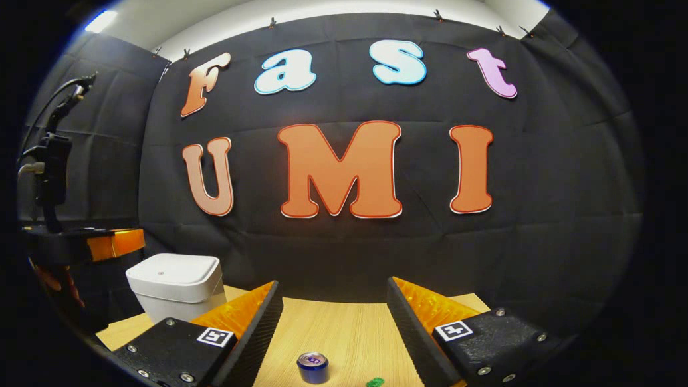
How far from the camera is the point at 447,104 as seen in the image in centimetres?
53.2

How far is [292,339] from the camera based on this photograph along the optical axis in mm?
420

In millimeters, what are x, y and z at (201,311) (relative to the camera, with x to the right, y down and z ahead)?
(-260, 256, 273)

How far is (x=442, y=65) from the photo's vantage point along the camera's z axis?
1.735 feet

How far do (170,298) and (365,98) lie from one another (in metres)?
0.72

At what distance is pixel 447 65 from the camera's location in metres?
0.53

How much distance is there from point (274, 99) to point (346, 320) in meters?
0.81

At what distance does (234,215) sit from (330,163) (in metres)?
0.37

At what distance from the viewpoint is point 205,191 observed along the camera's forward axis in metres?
0.63

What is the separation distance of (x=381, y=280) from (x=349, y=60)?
0.80m

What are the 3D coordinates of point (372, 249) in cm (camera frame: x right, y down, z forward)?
(8.3, 17.8, 58.2)

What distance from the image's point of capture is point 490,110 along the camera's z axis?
518mm

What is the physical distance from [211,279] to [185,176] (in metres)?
0.54

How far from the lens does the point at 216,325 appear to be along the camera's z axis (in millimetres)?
75

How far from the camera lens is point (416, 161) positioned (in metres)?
0.55

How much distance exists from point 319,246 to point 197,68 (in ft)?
3.23

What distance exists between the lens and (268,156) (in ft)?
1.95

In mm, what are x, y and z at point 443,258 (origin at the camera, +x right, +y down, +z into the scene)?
(301, 220, 566)
